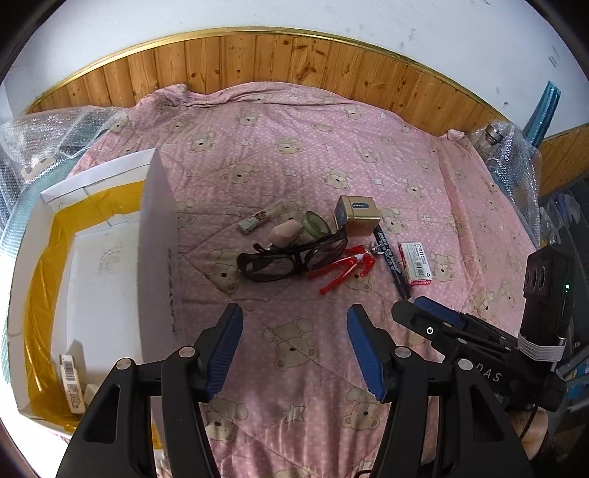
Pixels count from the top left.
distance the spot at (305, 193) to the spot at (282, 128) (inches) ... 8.0
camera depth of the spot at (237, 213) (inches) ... 12.9
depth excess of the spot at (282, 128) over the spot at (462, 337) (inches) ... 13.5
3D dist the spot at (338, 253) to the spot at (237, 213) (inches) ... 6.2
